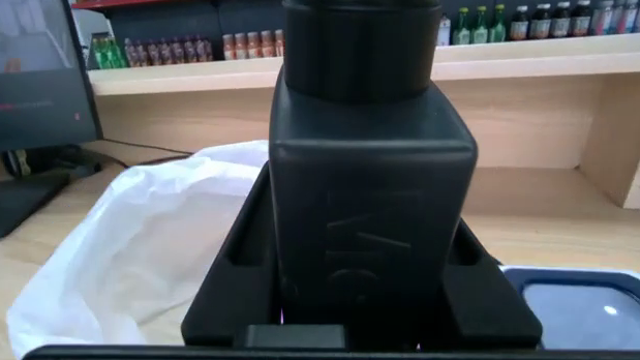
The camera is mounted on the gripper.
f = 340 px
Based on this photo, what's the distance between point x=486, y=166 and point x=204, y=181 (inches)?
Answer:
~16 in
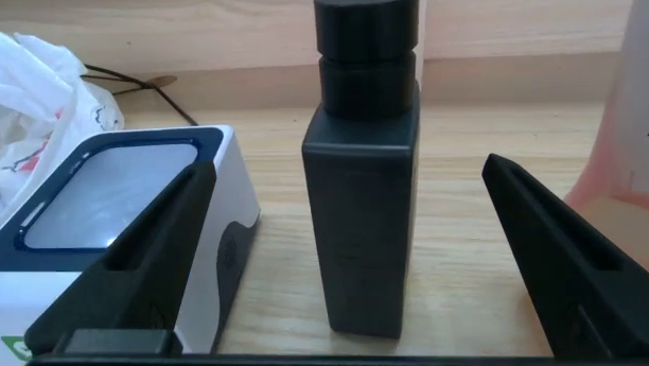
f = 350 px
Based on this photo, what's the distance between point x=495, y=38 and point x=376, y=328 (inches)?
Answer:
~15 in
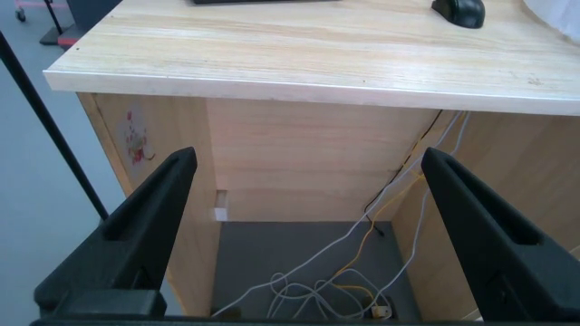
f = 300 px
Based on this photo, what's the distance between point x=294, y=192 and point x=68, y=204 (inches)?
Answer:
~37 in
